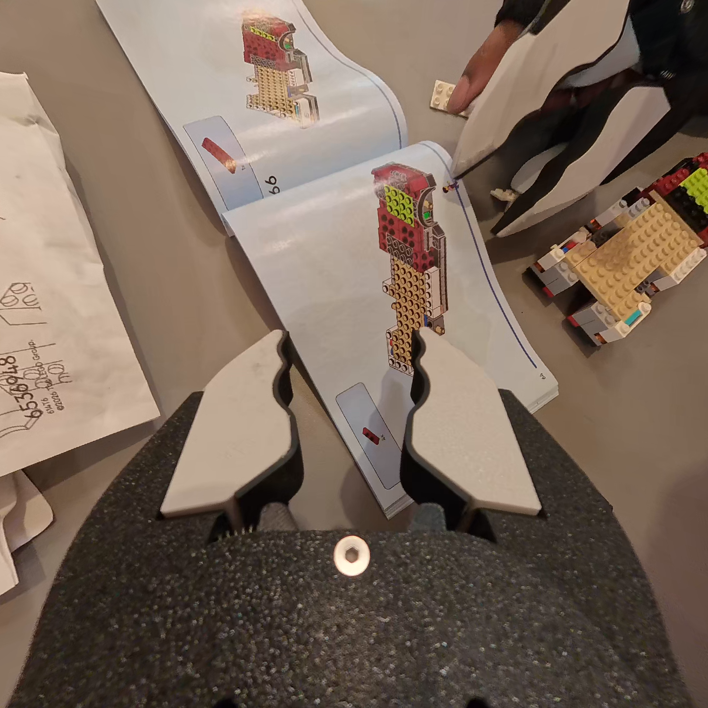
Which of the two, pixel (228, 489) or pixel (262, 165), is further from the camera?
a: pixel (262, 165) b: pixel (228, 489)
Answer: a
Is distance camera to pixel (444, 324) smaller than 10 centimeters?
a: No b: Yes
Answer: a
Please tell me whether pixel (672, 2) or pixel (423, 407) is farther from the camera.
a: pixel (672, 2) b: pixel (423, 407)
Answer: a
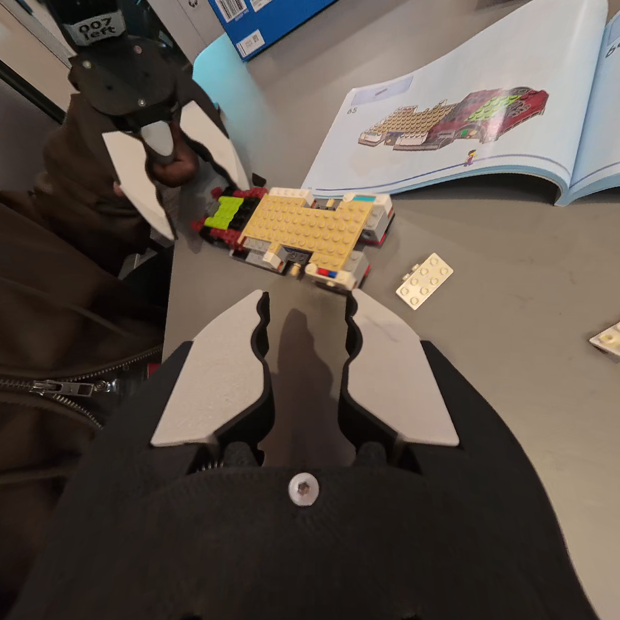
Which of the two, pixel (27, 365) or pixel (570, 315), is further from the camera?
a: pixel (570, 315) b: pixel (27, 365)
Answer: b
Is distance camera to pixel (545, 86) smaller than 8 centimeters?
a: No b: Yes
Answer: a
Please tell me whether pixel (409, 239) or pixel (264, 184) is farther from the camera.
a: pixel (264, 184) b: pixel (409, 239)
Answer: a
